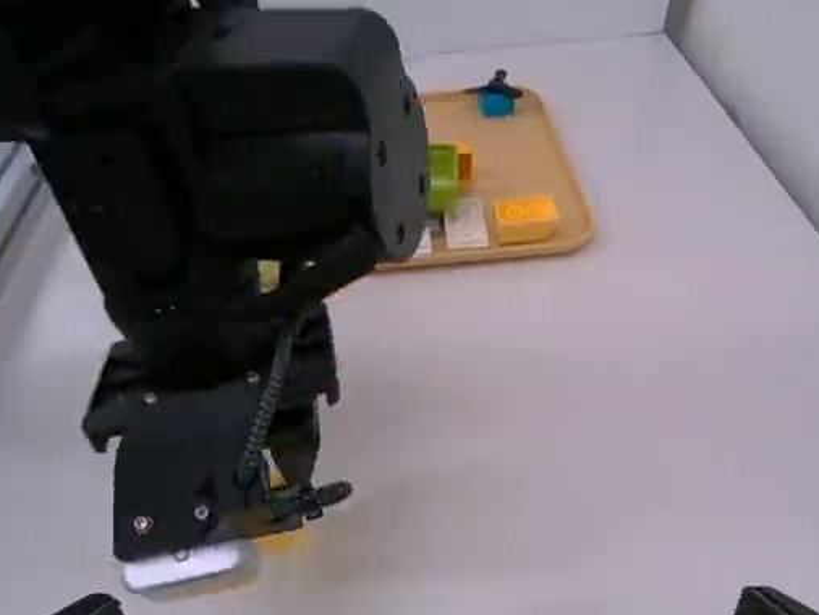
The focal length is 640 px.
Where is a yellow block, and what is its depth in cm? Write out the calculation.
Pixel: (528, 220)
Endpoints: (495, 223), (559, 216)
Apparent size = √((559 - 495)² + (223 - 216)²) = 64 px
Physical size ≈ 5.1 cm
Depth = focal length × physical size / apparent size = 640 × 5.1 / 64 = 51.0 cm
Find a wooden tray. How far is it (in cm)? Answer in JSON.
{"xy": [520, 161], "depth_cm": 59.0}
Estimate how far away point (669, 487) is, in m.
0.371
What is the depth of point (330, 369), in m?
0.258
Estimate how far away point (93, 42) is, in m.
0.172
